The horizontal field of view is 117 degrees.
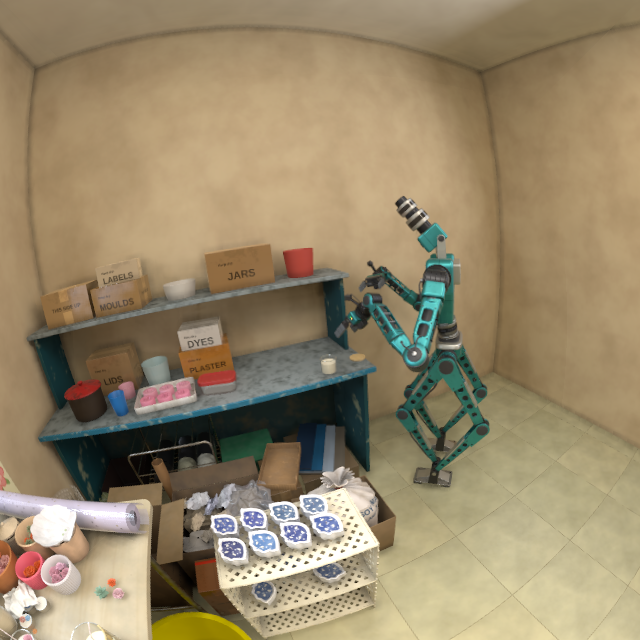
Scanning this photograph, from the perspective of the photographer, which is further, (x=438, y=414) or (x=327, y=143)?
(x=438, y=414)

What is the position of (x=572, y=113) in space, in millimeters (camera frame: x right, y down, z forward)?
(1606, -1314, 1226)

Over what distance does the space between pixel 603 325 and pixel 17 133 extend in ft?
11.547

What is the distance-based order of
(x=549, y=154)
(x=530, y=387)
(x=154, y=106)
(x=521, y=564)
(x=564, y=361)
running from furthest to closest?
1. (x=530, y=387)
2. (x=564, y=361)
3. (x=549, y=154)
4. (x=154, y=106)
5. (x=521, y=564)

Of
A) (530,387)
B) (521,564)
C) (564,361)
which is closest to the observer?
(521,564)

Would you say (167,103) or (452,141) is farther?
(452,141)

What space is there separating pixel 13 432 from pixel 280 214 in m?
1.630

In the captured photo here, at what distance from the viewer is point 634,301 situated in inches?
47.01

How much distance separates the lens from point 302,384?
1.310 metres

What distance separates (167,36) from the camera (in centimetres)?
106.9

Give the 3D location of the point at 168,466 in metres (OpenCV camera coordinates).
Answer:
(-0.784, 0.759, 1.378)

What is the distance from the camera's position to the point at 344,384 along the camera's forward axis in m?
1.720

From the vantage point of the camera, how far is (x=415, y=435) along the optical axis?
149.6cm

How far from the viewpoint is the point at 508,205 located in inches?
78.79

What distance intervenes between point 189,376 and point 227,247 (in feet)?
2.199

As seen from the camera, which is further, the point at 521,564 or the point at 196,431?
the point at 196,431

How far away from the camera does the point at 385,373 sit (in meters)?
2.064

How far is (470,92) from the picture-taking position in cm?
176.8

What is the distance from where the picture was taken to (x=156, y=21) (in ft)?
3.040

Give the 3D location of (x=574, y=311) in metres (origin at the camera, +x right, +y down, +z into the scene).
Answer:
(1.727, -0.058, 1.646)

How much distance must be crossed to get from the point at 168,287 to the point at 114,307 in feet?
0.887

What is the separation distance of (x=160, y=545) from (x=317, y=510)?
641 millimetres

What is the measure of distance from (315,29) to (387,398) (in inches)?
97.46
